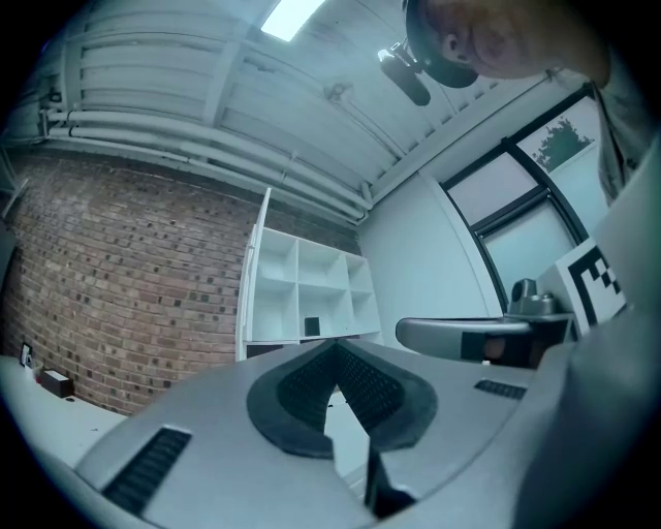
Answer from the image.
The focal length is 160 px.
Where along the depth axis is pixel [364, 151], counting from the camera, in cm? 143cm.
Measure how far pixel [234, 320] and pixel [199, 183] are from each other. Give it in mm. 1201mm.
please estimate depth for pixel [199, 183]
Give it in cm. 102cm.
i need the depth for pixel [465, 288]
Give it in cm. 97cm.
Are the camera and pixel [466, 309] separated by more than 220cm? Nope.
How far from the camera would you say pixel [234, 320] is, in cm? 86cm.
